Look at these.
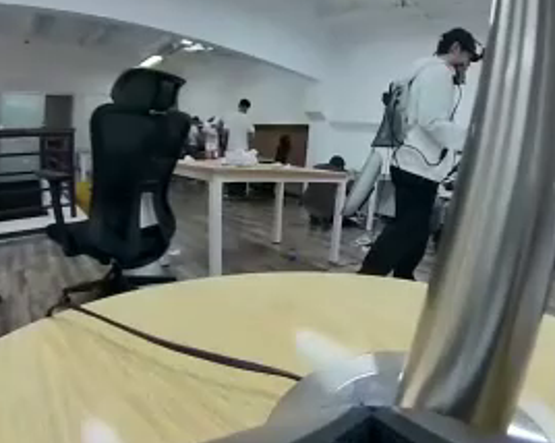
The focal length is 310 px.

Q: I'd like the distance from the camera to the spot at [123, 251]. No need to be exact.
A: 5 feet
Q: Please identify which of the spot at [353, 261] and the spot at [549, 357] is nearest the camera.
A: the spot at [549, 357]
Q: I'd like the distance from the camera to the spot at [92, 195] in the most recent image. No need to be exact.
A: 4 feet
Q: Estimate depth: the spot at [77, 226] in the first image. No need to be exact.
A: 5 feet
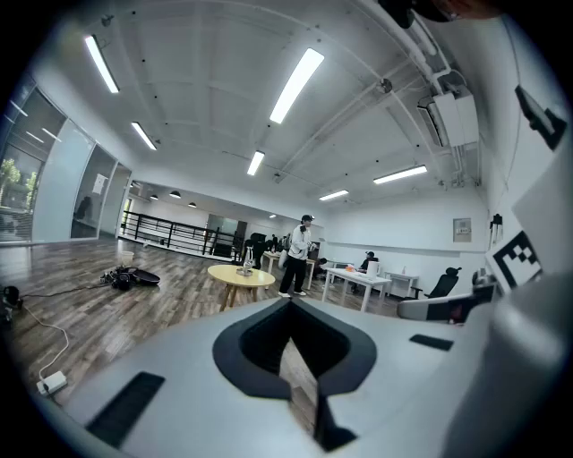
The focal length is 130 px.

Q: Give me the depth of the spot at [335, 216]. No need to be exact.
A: 20 feet
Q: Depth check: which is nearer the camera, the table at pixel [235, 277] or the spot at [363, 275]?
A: the table at pixel [235, 277]
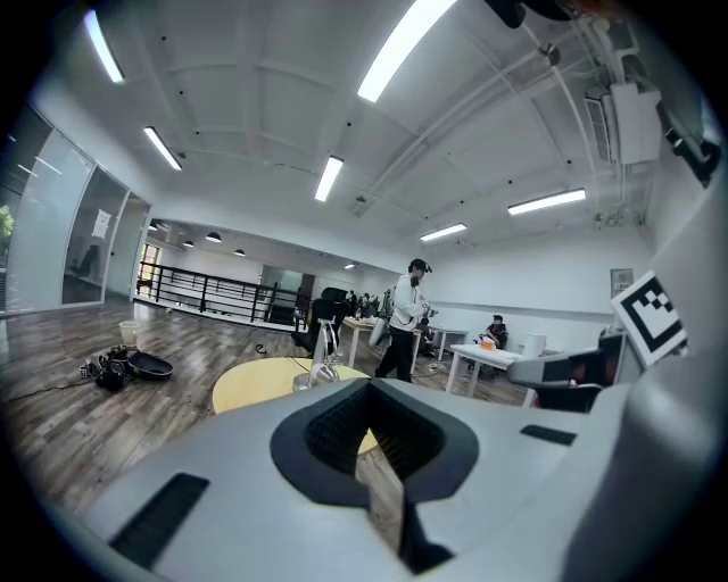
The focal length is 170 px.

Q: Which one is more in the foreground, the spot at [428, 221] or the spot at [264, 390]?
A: the spot at [264, 390]
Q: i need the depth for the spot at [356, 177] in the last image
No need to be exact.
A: 11 feet
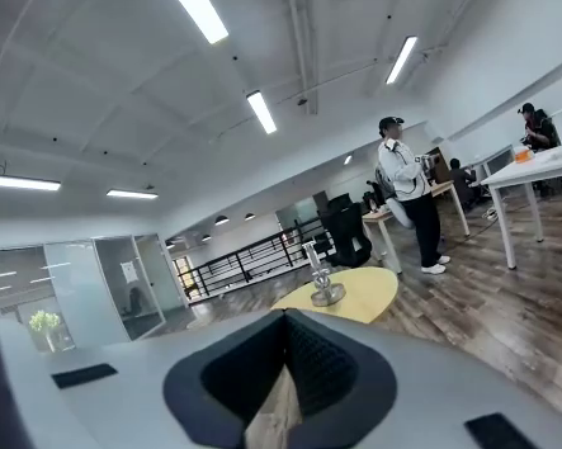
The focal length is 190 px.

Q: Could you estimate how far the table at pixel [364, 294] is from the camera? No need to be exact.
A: 2 feet
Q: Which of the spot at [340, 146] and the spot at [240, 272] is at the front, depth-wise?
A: the spot at [340, 146]
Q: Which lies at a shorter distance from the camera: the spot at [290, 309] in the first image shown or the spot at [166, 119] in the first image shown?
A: the spot at [290, 309] in the first image shown
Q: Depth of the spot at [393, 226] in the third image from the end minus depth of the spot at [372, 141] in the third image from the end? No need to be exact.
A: 4 feet
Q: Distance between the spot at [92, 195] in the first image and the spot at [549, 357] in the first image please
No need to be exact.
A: 5 feet
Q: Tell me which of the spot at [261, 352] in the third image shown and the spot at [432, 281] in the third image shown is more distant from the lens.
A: the spot at [432, 281] in the third image shown
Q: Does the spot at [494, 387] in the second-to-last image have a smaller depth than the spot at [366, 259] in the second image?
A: yep
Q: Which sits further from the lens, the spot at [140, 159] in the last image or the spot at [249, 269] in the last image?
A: the spot at [249, 269] in the last image
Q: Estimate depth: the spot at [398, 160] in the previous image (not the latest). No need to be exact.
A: 8 feet
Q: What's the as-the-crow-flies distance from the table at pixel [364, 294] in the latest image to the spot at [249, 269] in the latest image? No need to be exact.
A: 16 feet
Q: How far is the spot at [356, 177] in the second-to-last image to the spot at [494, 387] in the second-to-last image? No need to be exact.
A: 16 feet
